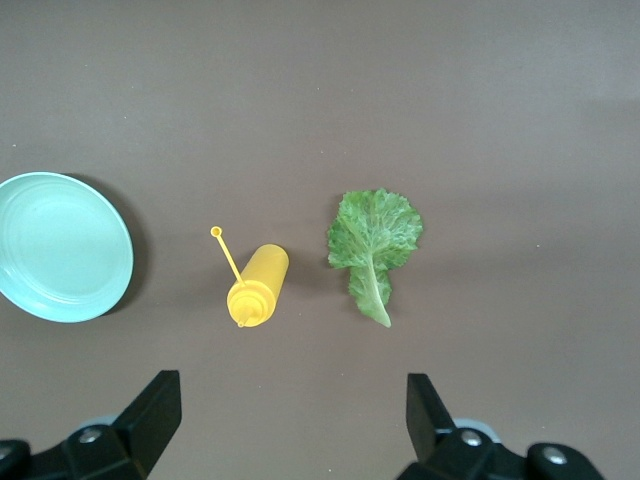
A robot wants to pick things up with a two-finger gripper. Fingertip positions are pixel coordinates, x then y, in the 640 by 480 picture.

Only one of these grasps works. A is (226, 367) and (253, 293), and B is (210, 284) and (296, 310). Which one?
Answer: B

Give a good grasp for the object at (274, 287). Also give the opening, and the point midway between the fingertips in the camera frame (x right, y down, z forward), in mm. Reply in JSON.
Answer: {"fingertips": [[224, 279], [285, 309]], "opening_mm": 68, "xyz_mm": [-67, 53, 387]}

